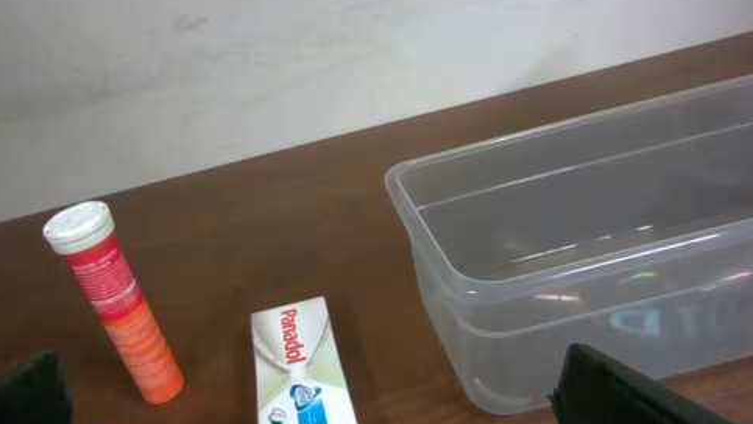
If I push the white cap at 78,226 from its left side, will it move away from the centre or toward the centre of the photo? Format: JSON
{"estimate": "toward the centre"}
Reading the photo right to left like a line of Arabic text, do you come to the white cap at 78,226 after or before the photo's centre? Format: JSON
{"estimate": "after"}
